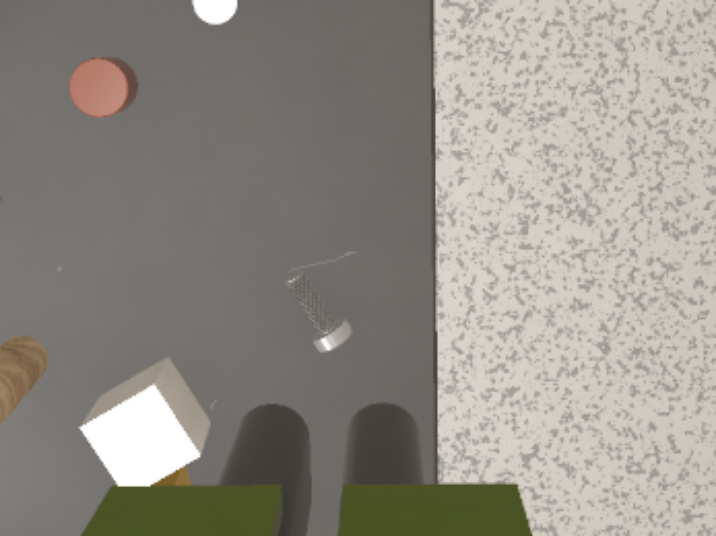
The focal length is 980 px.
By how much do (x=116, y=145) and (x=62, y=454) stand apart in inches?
6.24

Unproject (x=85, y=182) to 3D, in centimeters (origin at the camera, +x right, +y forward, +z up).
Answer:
(-13.0, 46.6, 4.1)

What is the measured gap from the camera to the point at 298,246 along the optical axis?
0.476m

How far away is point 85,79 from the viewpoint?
432 mm

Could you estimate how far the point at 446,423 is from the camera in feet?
4.209

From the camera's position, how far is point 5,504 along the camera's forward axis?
50.2 cm

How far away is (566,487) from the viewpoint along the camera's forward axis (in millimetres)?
1308

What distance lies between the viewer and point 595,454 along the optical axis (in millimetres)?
1299

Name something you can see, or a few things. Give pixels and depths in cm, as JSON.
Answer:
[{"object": "cube", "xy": [147, 425], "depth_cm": 45.3}, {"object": "cylinder", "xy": [104, 87], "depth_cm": 43.3}, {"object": "bolt", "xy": [318, 314], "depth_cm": 47.0}, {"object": "coin", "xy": [215, 1], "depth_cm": 44.6}]

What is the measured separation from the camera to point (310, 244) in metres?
0.476

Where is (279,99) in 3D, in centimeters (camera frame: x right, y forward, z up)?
(-3.7, 45.9, 8.0)

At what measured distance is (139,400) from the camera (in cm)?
45.0
